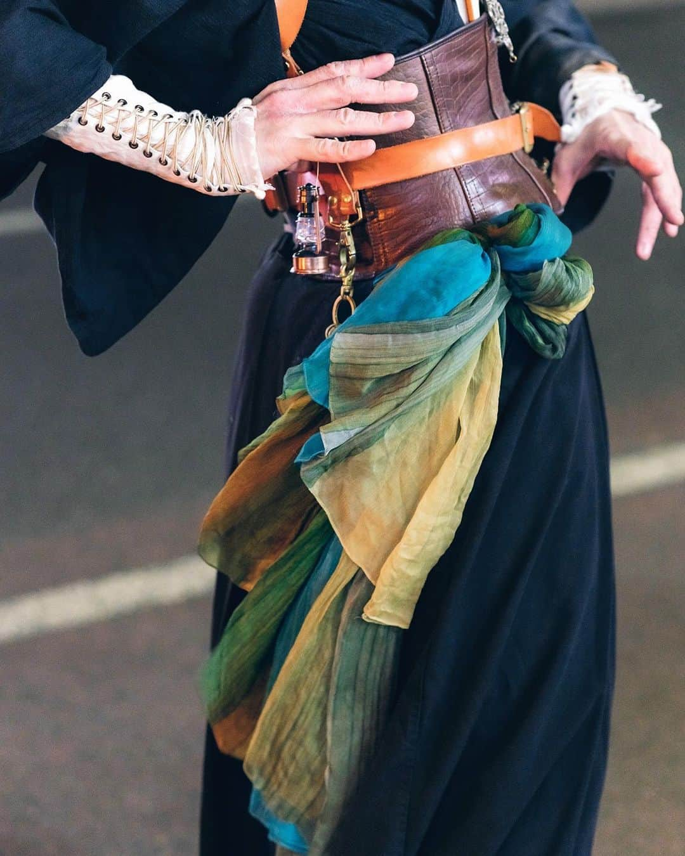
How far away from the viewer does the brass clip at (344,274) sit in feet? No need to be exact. 5 ft
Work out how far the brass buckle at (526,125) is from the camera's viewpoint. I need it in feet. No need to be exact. 6 ft
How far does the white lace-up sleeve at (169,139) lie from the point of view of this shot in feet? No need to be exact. 5 ft
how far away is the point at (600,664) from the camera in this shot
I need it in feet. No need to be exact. 5 ft
